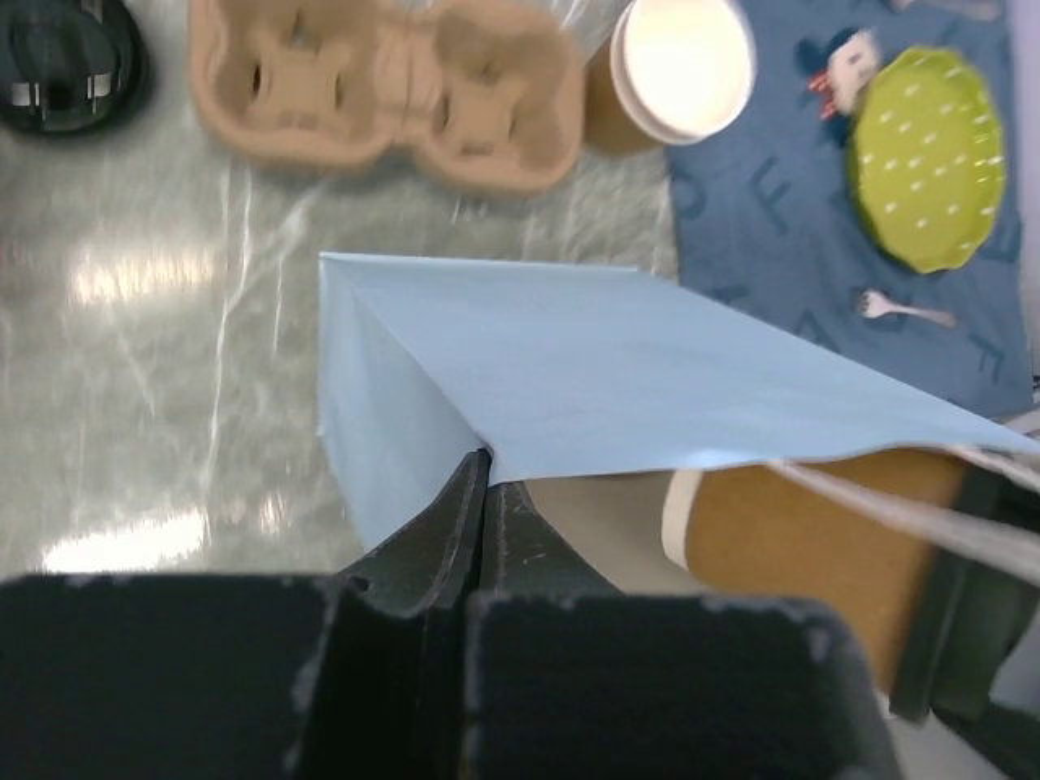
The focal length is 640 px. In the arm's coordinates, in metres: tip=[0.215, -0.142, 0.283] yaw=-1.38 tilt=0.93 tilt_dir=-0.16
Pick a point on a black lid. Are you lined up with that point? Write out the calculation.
Black lid: pixel (73, 56)
Spot straight below the gripper: (340, 415)
Gap right in the picture ≈ -0.130 m
Gap up in the picture ≈ 0.184 m
Picture right, in the arm's axes = (cos(yaw), sin(yaw)) = (cos(-1.38), sin(-1.38)) = (0.190, -0.982)
Picture up, in the arm's axes = (-sin(yaw), cos(yaw)) = (0.982, 0.190)
Move = gap right · picture right + gap up · picture up = -0.130 · (0.190, -0.982) + 0.184 · (0.982, 0.190) = (0.156, 0.163) m
Goal = tip + move = (0.215, -0.142) + (0.156, 0.163) = (0.371, 0.021) m
Length of the move = √(0.156² + 0.163²) = 0.226 m
Lined up (within 0.02 m)? 0.226 ≥ 0.02, so no
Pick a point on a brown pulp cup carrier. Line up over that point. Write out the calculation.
Brown pulp cup carrier: pixel (472, 85)
Spot straight below the gripper: (340, 415)
Gap right in the picture ≈ 0.080 m
Gap up in the picture ≈ 0.204 m
Picture right, in the arm's axes = (cos(yaw), sin(yaw)) = (cos(-1.38), sin(-1.38)) = (0.190, -0.982)
Picture up, in the arm's axes = (-sin(yaw), cos(yaw)) = (0.982, 0.190)
Move = gap right · picture right + gap up · picture up = 0.080 · (0.190, -0.982) + 0.204 · (0.982, 0.190) = (0.216, -0.040) m
Goal = tip + move = (0.215, -0.142) + (0.216, -0.040) = (0.431, -0.182) m
Length of the move = √(0.216² + (-0.040)²) = 0.220 m
Lined up to begin with (within 0.02 m)? 0.220 ≥ 0.02, so no
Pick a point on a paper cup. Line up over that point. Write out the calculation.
Paper cup: pixel (673, 72)
Spot straight below the gripper: (340, 415)
Gap right in the picture ≈ 0.173 m
Gap up in the picture ≈ 0.196 m
Picture right, in the arm's axes = (cos(yaw), sin(yaw)) = (cos(-1.38), sin(-1.38)) = (0.190, -0.982)
Picture up, in the arm's axes = (-sin(yaw), cos(yaw)) = (0.982, 0.190)
Move = gap right · picture right + gap up · picture up = 0.173 · (0.190, -0.982) + 0.196 · (0.982, 0.190) = (0.225, -0.133) m
Goal = tip + move = (0.215, -0.142) + (0.225, -0.133) = (0.440, -0.275) m
Length of the move = √(0.225² + (-0.133)²) = 0.261 m
Lined up to begin with (within 0.02 m)? 0.261 ≥ 0.02, so no
